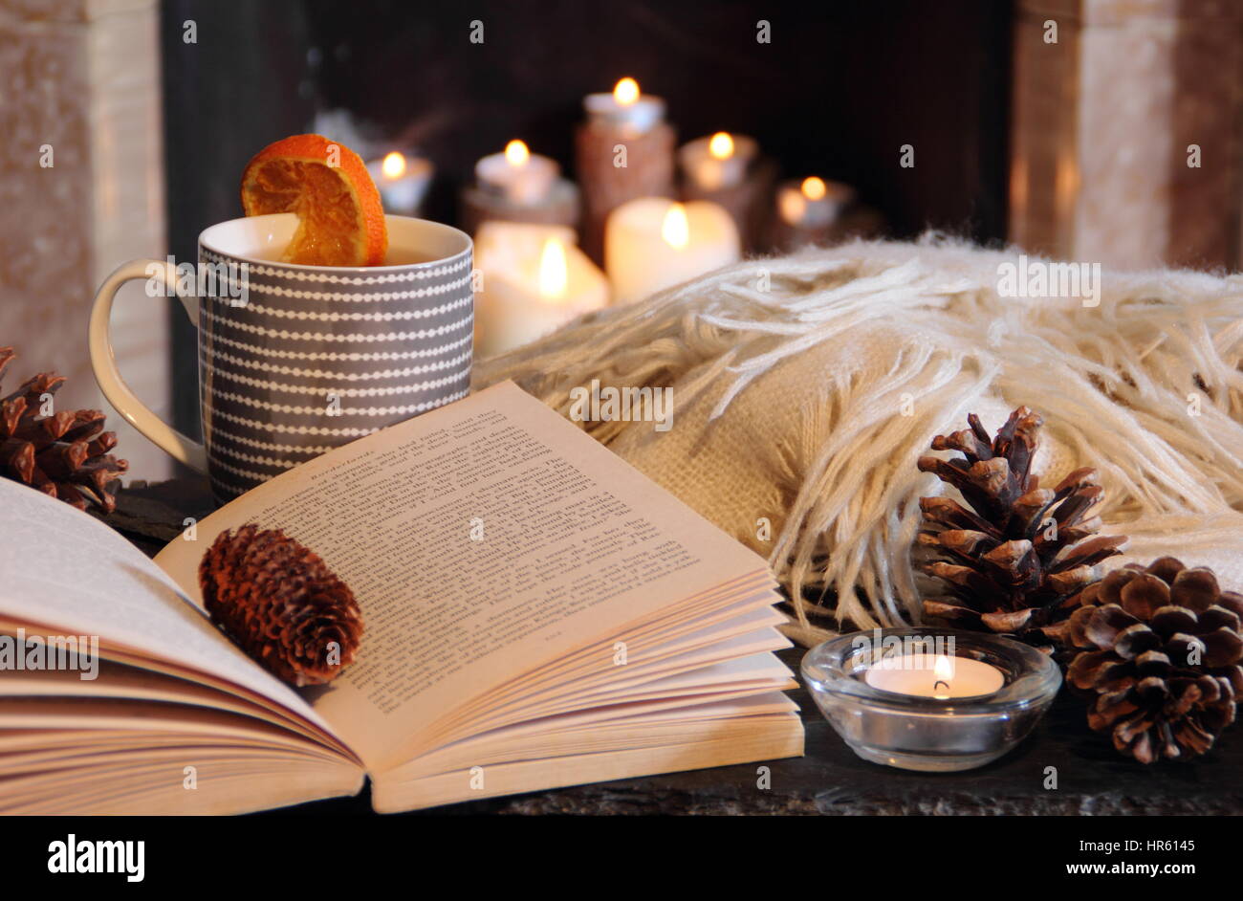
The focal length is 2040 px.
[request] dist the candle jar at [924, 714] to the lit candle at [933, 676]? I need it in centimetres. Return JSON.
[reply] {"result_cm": 2.3}
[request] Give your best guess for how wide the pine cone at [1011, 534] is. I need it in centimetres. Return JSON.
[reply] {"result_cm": 5.5}
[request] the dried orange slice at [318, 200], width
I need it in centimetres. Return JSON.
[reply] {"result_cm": 5.3}
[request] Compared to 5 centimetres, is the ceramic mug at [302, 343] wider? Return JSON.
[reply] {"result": true}
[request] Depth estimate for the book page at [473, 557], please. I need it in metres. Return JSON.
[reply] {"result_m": 0.572}
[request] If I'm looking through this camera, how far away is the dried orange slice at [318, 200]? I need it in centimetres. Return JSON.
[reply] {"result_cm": 66.2}
